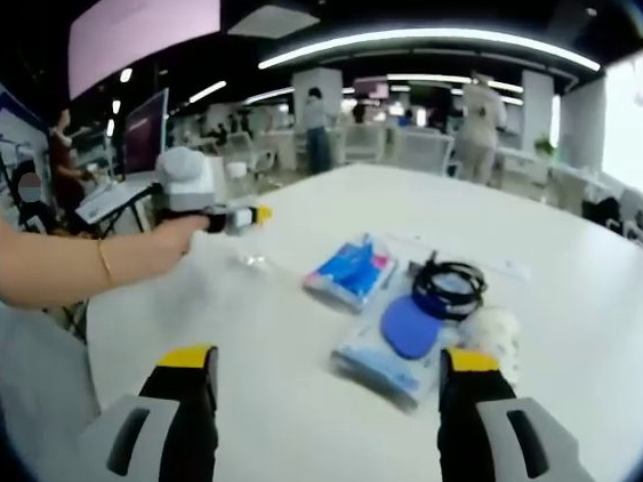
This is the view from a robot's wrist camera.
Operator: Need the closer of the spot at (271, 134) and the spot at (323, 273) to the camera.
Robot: spot at (323, 273)
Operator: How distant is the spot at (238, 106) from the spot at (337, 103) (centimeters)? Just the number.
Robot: 228
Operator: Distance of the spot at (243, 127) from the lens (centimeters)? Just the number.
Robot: 486
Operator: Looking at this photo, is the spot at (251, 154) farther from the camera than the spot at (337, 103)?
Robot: No.
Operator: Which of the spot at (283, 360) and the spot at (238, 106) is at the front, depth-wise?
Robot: spot at (283, 360)
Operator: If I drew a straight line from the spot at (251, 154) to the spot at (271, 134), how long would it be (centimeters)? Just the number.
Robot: 160
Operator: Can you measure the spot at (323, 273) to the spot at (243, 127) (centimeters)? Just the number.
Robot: 549
